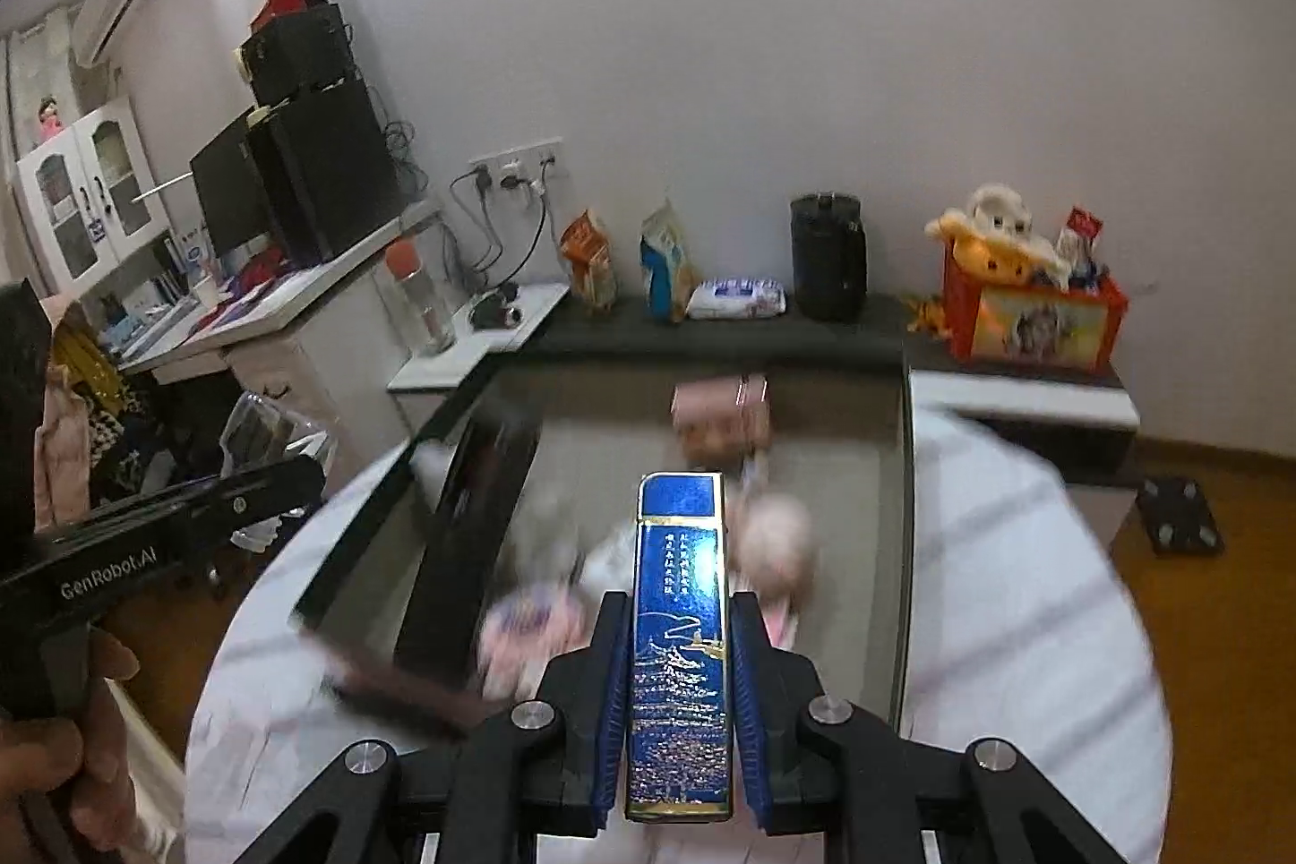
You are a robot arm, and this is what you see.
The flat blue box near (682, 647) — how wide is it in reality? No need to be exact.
About 2 cm across.

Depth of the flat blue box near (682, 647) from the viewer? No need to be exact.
The camera is 10 cm from the flat blue box near (682, 647).

